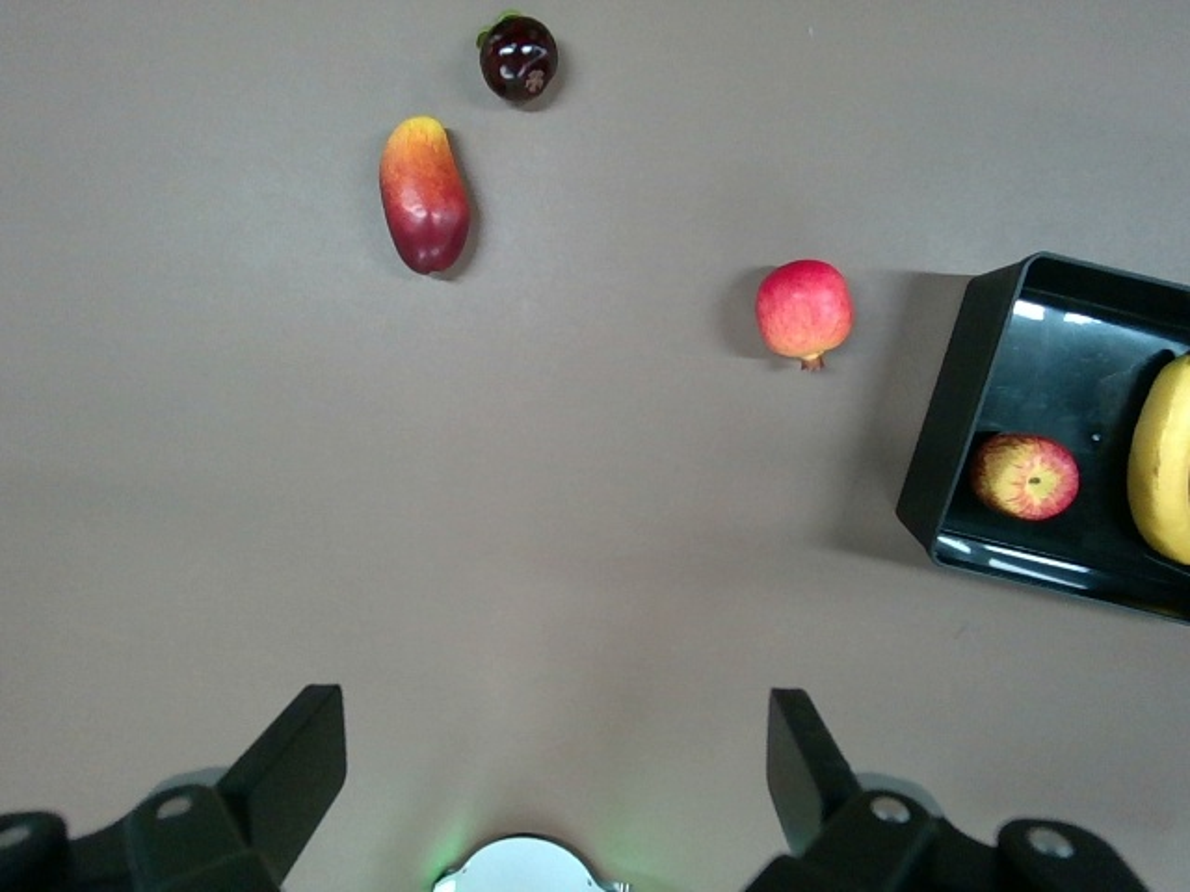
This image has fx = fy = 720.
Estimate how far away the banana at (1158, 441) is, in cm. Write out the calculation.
Real size ≈ 15.0 cm
Endpoints: (1158, 376), (1158, 550)
Apparent size = 550 - 376 = 174 px
Depth = focal length × real size / apparent size = 720 × 15.0 / 174 = 62.1 cm
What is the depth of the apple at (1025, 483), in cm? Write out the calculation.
Real size ≈ 6.9 cm
Endpoints: (1025, 433), (1025, 519)
Apparent size = 519 - 433 = 86 px
Depth = focal length × real size / apparent size = 720 × 6.9 / 86 = 57.8 cm
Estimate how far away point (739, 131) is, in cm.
59.6
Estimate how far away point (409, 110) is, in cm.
60.2
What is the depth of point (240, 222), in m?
0.624
